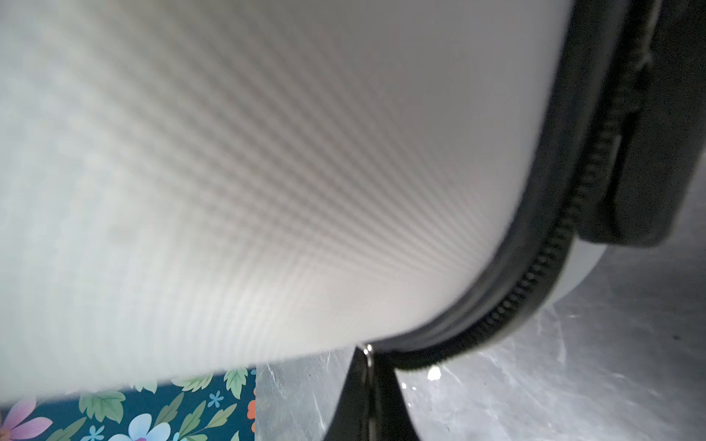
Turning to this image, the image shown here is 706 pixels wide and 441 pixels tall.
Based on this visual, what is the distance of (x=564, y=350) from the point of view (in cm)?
12.7

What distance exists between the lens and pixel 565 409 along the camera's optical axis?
12.4cm

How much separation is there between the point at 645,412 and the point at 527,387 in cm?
4.6

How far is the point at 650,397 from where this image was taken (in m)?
0.103

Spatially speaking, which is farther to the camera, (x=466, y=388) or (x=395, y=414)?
(x=466, y=388)

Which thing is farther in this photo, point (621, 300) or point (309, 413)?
point (309, 413)

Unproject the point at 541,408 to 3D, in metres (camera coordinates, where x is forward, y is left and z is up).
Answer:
(0.132, -0.092, -0.098)

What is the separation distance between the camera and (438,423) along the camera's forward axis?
0.582 feet

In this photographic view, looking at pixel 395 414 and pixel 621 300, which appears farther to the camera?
pixel 621 300

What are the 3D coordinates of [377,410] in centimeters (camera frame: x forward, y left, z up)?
(6.2, -0.2, -4.7)

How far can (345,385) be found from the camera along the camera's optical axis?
0.070m

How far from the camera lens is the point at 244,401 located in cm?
55.8

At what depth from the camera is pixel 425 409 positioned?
0.615ft

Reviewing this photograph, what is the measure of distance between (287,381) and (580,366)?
39.8 cm

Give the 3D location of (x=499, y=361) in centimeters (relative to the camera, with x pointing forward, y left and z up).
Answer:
(15.1, -7.9, -8.5)

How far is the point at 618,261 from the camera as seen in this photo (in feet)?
0.379

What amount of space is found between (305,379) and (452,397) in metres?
0.247

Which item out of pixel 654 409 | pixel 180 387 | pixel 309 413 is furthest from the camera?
pixel 180 387

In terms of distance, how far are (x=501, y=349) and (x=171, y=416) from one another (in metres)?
0.648

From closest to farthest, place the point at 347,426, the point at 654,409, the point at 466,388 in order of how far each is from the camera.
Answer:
the point at 347,426, the point at 654,409, the point at 466,388

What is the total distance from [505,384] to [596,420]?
0.134ft

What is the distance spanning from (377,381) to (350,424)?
1.5 cm

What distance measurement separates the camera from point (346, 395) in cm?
6.6
